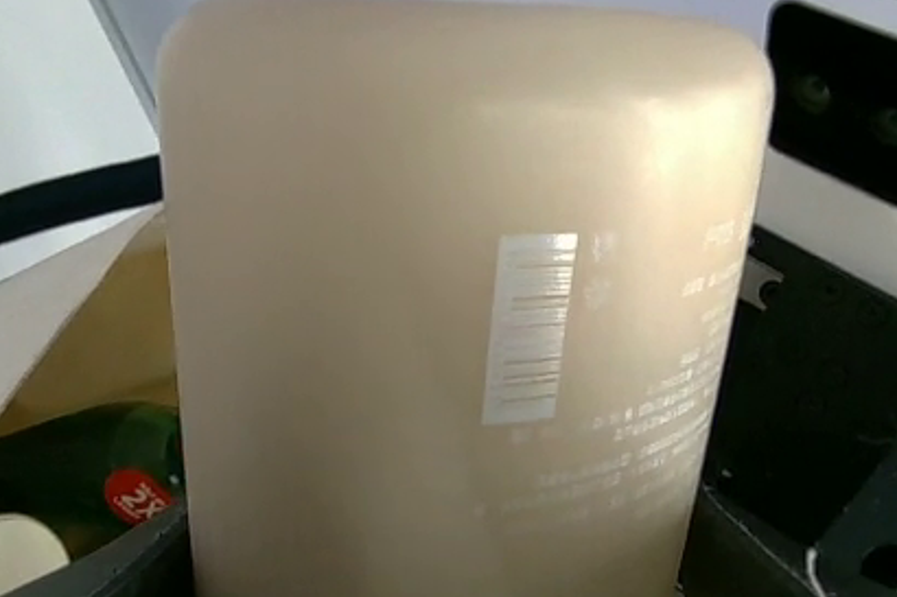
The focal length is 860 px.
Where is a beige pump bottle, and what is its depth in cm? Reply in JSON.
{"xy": [460, 219], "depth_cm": 7.7}
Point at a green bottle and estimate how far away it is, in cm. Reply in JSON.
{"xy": [90, 471], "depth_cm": 31.1}
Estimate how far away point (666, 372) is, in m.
0.094
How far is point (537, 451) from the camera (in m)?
0.091
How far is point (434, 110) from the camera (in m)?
0.072
